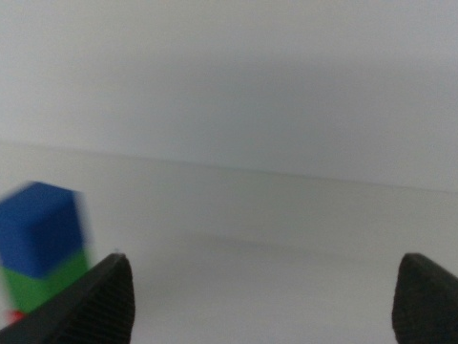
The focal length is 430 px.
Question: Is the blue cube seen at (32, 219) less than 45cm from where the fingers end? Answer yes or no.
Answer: yes

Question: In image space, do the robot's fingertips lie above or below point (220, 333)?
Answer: above

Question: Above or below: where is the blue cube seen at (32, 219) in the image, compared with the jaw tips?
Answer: above

